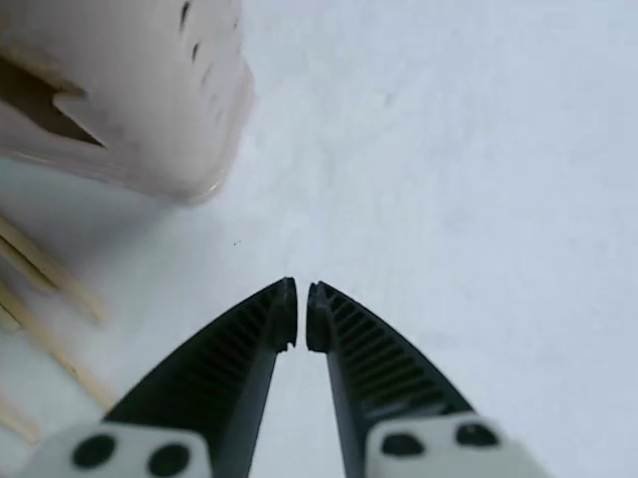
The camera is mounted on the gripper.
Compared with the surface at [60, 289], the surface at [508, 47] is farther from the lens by 37 mm.
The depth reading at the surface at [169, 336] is 200 mm.
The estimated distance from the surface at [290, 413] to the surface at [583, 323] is 145 mm.
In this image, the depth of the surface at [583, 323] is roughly 217 mm.
